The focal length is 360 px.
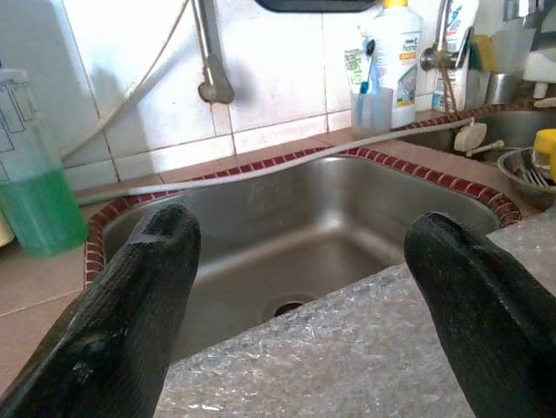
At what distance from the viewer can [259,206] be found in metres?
0.547

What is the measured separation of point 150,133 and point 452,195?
1.369 feet

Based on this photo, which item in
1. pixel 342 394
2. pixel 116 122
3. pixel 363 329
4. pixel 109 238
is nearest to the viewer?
pixel 342 394

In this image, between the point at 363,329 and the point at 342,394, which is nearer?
the point at 342,394

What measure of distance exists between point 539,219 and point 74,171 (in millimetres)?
539

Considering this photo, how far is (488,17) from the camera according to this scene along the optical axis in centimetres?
71.5

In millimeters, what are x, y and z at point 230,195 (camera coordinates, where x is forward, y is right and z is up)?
(518, -69, 20)

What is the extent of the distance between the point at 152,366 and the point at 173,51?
0.507 meters

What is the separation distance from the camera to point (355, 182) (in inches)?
21.92

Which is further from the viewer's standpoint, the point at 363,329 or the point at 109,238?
the point at 109,238

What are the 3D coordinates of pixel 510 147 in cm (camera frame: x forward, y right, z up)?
(74.1, 49.5, 13.0)

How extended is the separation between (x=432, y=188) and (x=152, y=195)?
1.190 ft

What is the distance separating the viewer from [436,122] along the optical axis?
2.180 feet

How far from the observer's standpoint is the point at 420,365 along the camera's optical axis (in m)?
0.174

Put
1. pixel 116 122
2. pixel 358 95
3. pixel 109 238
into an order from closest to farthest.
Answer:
pixel 109 238 → pixel 116 122 → pixel 358 95

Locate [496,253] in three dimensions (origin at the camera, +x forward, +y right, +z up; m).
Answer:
(0.074, 0.046, -0.009)

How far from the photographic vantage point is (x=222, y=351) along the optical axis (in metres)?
0.192

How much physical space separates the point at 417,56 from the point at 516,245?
0.458 metres

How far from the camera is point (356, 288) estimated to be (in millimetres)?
225

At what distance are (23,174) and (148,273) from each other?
0.312 m

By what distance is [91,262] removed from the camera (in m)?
0.328

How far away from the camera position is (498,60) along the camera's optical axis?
72.3cm

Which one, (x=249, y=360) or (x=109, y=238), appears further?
(x=109, y=238)
